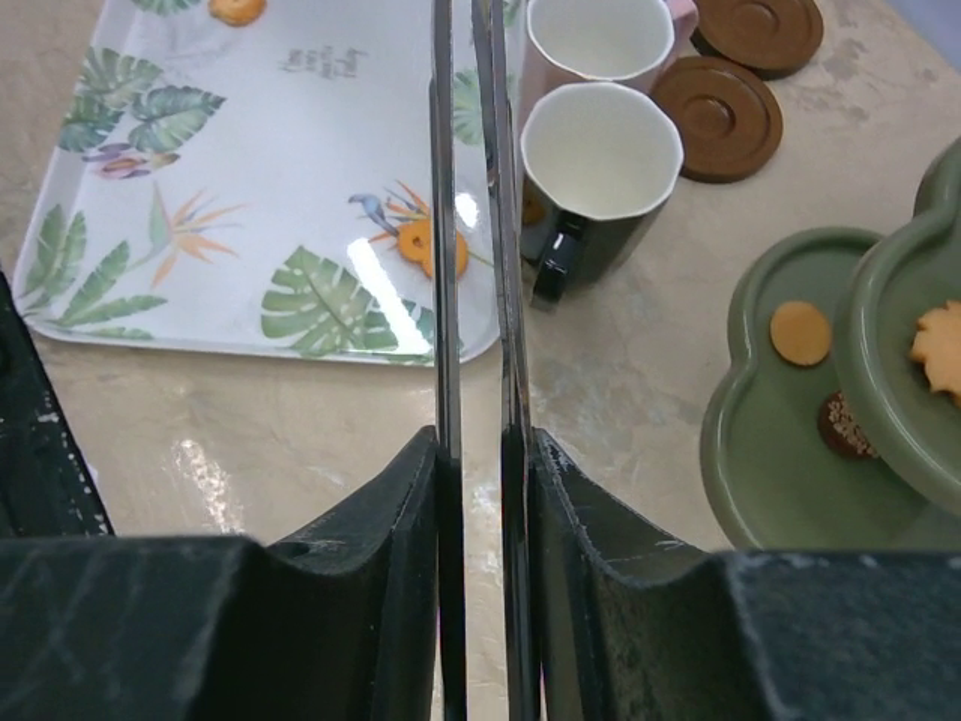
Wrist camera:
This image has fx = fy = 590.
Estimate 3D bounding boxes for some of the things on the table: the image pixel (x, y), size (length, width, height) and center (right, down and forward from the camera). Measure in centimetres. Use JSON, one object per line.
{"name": "black mug", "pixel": [601, 161], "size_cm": [11.2, 8.1, 11.1], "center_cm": [6.1, -7.5, 34.6]}

